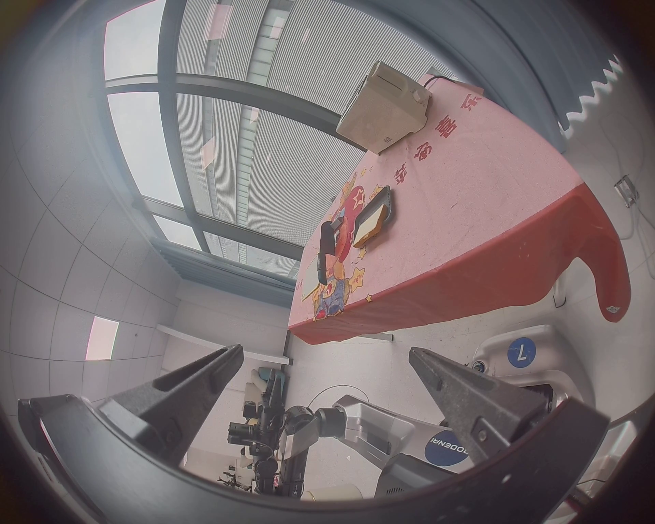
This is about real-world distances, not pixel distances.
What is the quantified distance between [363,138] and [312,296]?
24.68 inches

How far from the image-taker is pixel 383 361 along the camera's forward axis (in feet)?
4.053

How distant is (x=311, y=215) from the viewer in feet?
5.186

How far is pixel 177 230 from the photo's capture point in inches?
78.35

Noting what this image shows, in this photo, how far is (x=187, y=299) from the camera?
332.5cm

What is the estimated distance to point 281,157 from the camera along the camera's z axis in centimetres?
107.9

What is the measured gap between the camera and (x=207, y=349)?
10.478ft

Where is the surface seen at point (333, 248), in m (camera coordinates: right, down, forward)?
(0.024, -0.049, 0.642)

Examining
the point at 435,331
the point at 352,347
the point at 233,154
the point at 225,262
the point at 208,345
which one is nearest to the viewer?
the point at 435,331

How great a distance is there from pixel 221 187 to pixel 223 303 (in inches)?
122.49

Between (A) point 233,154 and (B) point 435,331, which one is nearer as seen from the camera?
(B) point 435,331

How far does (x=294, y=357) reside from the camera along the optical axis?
3.496 metres

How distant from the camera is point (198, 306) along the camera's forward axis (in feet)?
11.105

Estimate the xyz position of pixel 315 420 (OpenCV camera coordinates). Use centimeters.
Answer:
(-3.0, 40.6, 35.7)

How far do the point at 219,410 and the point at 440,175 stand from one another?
499.2 cm

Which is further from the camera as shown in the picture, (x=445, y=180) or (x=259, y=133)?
(x=259, y=133)

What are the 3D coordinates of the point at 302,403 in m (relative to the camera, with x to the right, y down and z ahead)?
(-0.396, 2.234, 2.318)

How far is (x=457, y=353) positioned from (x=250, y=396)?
4.051 metres

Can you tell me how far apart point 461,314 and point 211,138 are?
5.235 ft

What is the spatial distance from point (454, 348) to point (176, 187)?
2.597 meters

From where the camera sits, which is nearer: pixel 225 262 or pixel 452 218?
pixel 452 218

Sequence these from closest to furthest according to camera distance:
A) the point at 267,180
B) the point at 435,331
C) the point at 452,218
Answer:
the point at 452,218
the point at 435,331
the point at 267,180

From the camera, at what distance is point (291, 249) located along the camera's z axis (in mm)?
2059
